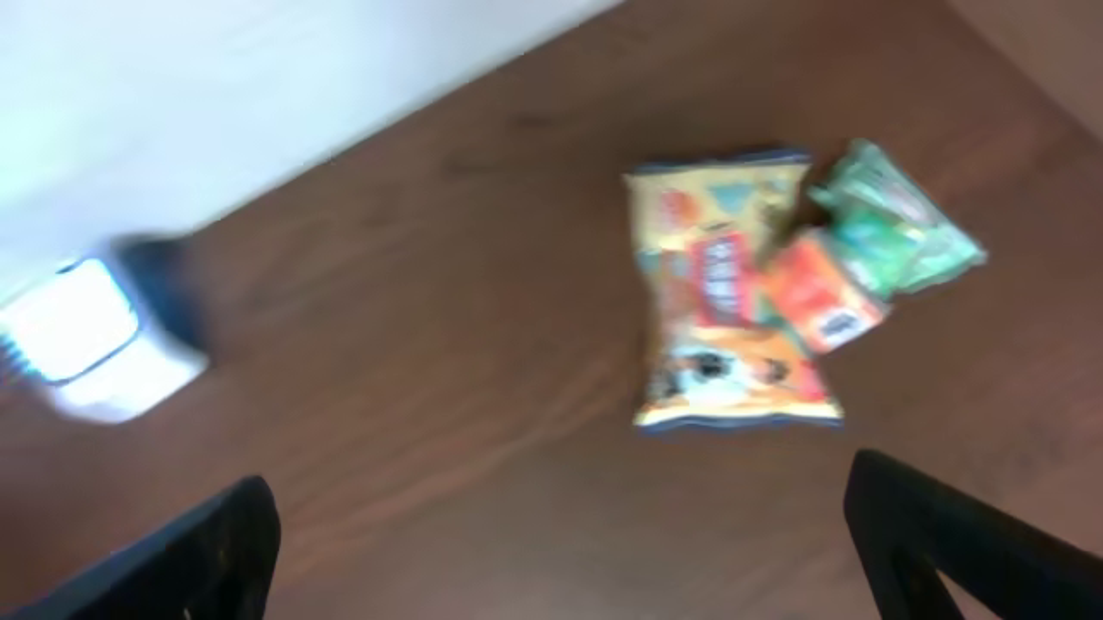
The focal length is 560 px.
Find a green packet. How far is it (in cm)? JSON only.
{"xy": [897, 224], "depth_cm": 39.4}
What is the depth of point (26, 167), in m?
0.41
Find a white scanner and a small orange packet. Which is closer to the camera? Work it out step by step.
White scanner: at (95, 345), depth ≈ 46.0 cm
Small orange packet: at (819, 297), depth ≈ 37.1 cm
Comparison: 37.1 < 46.0
Closer to the camera: small orange packet
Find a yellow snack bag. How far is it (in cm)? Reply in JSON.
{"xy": [733, 295], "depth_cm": 41.6}
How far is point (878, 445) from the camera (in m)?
0.40
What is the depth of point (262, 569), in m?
0.09
